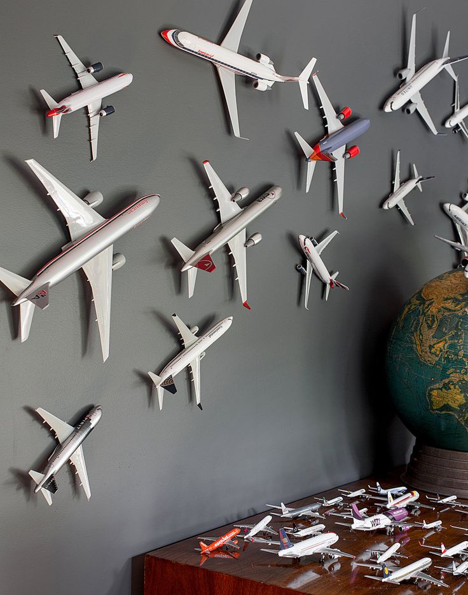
the airplane fuselage at (90, 245) width estimate ... 4 cm
more remote of the model airplane at (227, 232) and the airplane fuselage at (90, 245) ... the model airplane
lens-to-airplane wing at (101, 292) distance ... 183 cm
the white toy airplane at (86, 95) distance from lens ... 177 cm
physical length of the airplane fuselage at (90, 245) ... 33 cm
